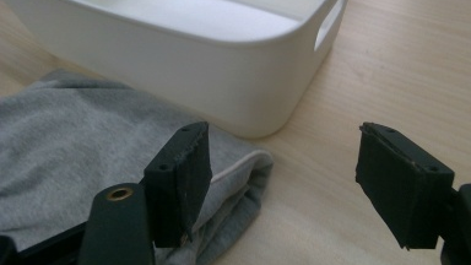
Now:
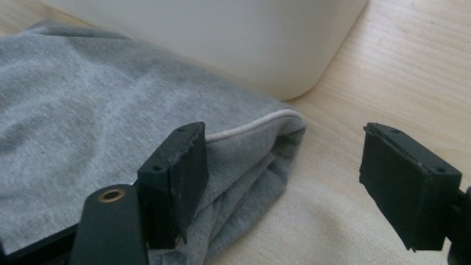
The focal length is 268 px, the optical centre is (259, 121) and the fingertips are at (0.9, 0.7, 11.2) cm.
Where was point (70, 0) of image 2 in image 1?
[76, 53]
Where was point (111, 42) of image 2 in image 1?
[113, 92]
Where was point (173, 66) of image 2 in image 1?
[167, 114]
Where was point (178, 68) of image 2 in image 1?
[171, 115]
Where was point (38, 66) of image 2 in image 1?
[52, 116]
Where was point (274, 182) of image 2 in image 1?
[250, 207]
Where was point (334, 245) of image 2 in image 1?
[299, 257]
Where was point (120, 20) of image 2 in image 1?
[121, 71]
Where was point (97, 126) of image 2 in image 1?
[102, 164]
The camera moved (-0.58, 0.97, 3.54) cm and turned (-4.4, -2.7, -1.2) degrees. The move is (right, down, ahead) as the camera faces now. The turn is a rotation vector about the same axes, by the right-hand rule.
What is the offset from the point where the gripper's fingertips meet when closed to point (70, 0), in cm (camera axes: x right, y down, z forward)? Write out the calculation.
Same point in image 1: (76, 53)
Lens distortion: small
With the camera's turn undone = (76, 53) rotated by (4.4, 2.7, 1.2) degrees = (92, 29)
Shift in y = 29 - 0 = 29 px
Pixels from centre = 29 - 121 = -92 px
Depth = (focal length * move down - pixels from centre * move ahead) / shift = (268 * 0.97 - (-92) * 3.54) / 29 = (259.96 - (-325.68)) / 29 = 585.64 / 29 = 20.2 cm
Right of the camera: about -14.4 cm
Down from the camera: about -9.2 cm
From the fingertips = (right, down, depth) - fingertips = (-14.4, -9.2, 20.2) - (0.9, 0.7, 11.2) = (-15.3, -9.9, 9.0) cm
Is that point where the fingertips would close? no
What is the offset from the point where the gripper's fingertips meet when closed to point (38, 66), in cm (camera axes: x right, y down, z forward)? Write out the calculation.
Same point in image 1: (52, 116)
Lens distortion: small
With the camera's turn undone = (52, 116) rotated by (4.4, 2.7, 1.2) degrees = (71, 92)
Shift in x = 71 - 38 = 33 px
Pixels from centre = 71 - 259 = -188 px
Depth = (focal length * move right - pixels from centre * move ahead) / shift = (268 * (-0.58) - (-188) * 3.54) / 33 = (-155.44 - (-665.52)) / 33 = 510.08 / 33 = 15.5 cm
Right of the camera = (x - centre x) * depth / focal length = (38 - 259) * 15.5 / 268 = -12.8 cm
Down from the camera = (y - centre y) * depth / focal length = (66 - 121) * 15.5 / 268 = -3.2 cm
From the fingertips = (right, down, depth) - fingertips = (-12.8, -3.2, 15.5) - (0.9, 0.7, 11.2) = (-13.7, -3.9, 4.3) cm
Is that point where the fingertips would close? no
